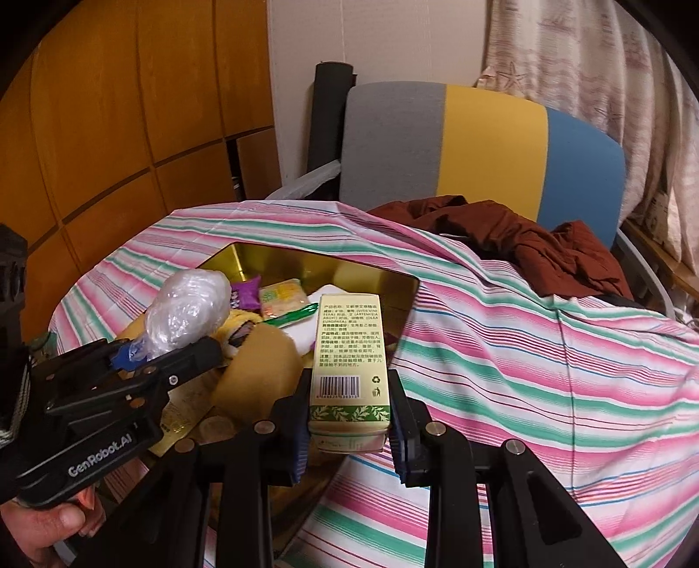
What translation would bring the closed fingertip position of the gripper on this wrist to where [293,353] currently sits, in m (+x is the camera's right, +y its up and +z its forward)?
(-0.044, -0.001, 0.080)

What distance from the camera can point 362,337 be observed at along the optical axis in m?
0.118

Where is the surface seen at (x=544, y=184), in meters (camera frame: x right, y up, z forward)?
(0.670, 0.415, 0.664)

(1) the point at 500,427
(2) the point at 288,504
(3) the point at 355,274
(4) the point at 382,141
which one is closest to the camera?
(2) the point at 288,504

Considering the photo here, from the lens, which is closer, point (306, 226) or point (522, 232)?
point (522, 232)

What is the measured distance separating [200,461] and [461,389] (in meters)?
0.217

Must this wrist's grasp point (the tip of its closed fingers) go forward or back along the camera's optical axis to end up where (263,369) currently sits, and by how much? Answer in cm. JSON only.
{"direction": "forward", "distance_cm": 6.4}

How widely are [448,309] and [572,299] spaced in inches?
8.13

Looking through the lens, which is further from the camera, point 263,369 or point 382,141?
point 382,141

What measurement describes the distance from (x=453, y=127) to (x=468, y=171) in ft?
0.547

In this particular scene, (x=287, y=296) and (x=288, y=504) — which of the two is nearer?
(x=288, y=504)

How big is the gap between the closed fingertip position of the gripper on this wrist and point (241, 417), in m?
0.107

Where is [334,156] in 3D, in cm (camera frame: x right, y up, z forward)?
(-5.6, 63.6, 101.7)

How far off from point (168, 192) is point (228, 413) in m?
0.947

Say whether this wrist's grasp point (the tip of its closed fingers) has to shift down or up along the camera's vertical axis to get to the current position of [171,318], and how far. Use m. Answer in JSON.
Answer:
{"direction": "up", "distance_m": 0.030}

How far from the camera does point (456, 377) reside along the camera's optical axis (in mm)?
229

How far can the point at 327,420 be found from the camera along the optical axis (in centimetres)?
9.0

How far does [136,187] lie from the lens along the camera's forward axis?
0.621m

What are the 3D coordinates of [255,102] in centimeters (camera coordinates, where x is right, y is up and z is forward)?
(-44.9, 99.7, 97.8)

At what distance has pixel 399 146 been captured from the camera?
823 millimetres

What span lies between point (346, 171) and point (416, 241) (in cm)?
69.3

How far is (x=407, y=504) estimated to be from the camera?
154mm

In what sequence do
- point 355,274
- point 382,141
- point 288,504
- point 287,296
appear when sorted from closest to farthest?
point 288,504
point 287,296
point 355,274
point 382,141

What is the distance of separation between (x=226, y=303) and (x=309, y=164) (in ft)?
3.766

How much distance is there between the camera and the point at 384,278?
0.293 meters

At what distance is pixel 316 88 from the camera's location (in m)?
0.884

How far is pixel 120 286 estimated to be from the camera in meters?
0.396
